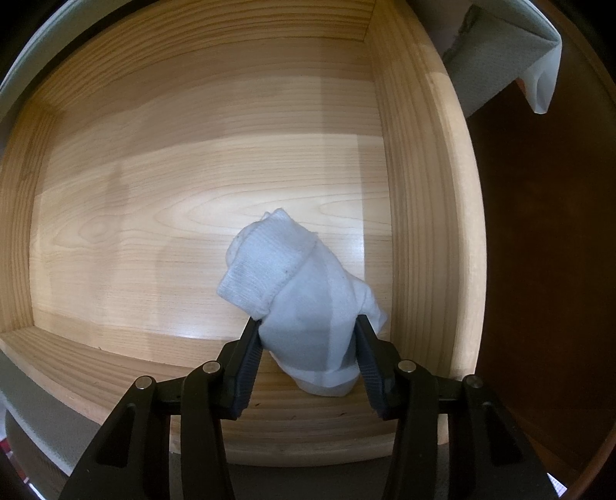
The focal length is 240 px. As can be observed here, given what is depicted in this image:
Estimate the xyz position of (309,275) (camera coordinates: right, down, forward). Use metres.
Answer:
(0.002, 0.006, 0.110)

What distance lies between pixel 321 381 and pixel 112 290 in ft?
0.57

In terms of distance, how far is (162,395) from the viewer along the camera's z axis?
0.207ft

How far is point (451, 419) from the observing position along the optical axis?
6.1 centimetres

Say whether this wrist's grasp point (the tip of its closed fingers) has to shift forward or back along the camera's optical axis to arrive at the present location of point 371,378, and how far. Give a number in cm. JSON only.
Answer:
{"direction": "back", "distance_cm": 4.7}

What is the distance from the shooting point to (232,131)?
15.2cm

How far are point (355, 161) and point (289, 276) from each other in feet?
0.34

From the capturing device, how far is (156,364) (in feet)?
0.47

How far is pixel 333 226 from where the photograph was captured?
0.15m

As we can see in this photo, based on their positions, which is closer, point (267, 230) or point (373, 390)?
point (373, 390)

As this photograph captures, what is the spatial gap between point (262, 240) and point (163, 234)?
3.61 inches

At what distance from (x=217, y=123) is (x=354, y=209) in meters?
0.12

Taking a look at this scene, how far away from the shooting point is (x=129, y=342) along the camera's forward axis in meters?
0.14

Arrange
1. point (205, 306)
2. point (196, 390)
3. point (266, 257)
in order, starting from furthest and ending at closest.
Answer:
point (205, 306) > point (266, 257) > point (196, 390)

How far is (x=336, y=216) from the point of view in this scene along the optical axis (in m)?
0.15

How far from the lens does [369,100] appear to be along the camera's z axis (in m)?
0.16

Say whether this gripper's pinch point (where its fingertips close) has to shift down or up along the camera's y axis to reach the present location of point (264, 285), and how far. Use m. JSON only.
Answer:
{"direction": "up", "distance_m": 0.026}

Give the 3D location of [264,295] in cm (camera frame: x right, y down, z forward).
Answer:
(-1.9, 1.5, 10.7)

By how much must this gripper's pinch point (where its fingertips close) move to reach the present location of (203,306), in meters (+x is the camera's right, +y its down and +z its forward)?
(-0.071, -0.007, 0.021)

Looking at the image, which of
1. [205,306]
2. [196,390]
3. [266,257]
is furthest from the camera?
[205,306]

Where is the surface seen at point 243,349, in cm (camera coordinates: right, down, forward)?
(-2.5, 3.5, 8.9)

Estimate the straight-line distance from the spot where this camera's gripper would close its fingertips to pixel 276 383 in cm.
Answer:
4.5

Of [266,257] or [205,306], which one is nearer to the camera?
[266,257]

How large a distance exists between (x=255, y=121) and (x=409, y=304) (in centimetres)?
16.7

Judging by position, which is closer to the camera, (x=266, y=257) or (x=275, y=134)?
(x=266, y=257)

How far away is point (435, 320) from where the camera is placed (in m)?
0.10

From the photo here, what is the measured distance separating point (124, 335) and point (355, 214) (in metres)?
0.20
